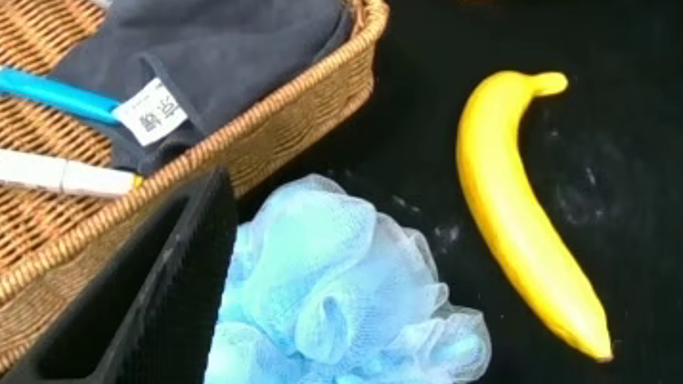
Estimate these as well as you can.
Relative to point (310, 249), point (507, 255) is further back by 9.8 centimeters.
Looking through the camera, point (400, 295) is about 24.3 centimeters away.
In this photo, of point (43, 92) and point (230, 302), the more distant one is point (43, 92).
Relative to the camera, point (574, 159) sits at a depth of 38.2 centimeters.
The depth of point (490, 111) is 35.9 centimeters.
